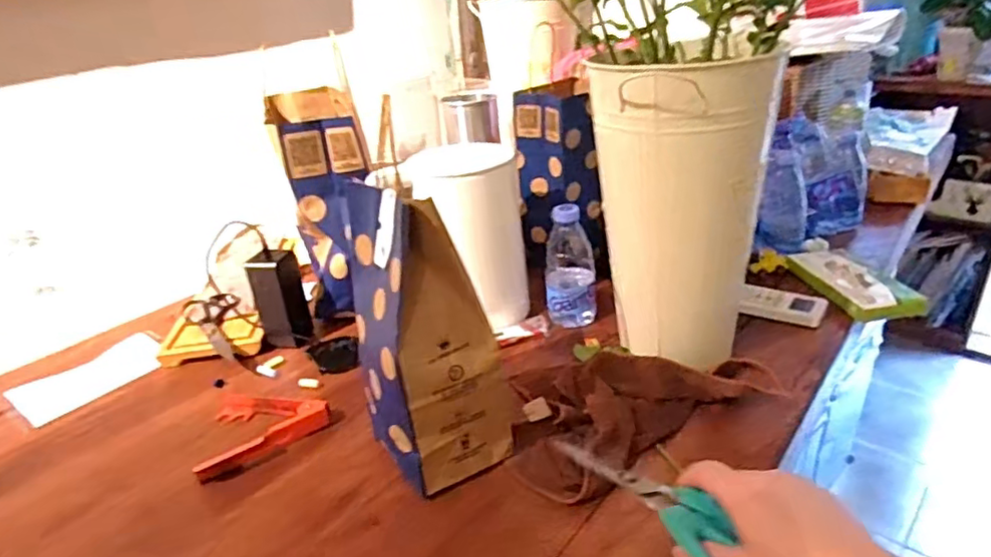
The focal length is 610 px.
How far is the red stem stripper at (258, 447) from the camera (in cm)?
69.0
